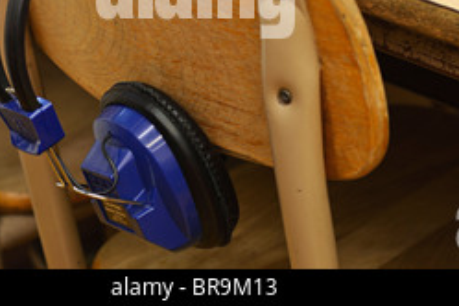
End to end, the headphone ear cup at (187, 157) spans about 9 centimeters.
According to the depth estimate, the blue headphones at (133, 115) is 81 centimeters from the camera.
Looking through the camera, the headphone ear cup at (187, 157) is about 81 centimeters away.
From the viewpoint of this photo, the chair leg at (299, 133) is 77 centimeters away.
